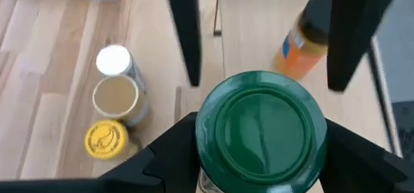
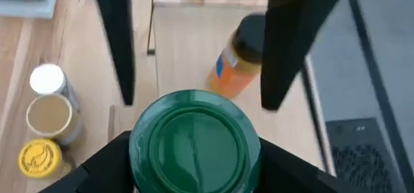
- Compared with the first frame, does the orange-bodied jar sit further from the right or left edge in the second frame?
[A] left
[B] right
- B
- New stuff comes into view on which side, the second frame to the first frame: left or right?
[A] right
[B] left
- B
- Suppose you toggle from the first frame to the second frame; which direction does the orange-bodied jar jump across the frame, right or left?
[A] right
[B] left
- B
